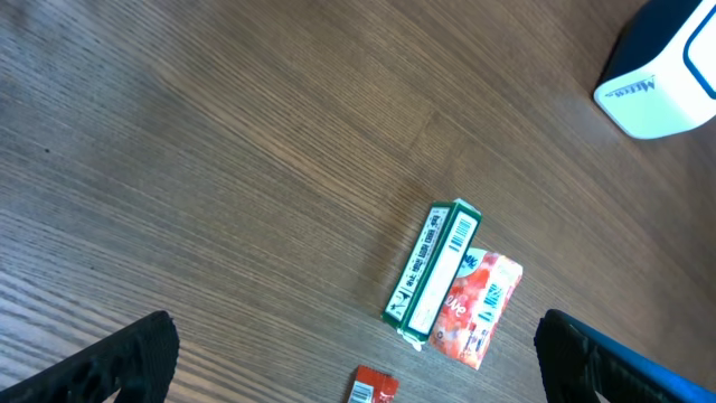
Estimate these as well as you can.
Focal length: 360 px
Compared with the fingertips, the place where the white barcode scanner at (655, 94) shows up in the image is higher.
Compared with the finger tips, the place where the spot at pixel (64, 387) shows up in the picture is lower.
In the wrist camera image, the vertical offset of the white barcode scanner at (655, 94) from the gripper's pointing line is 0.8 in up.
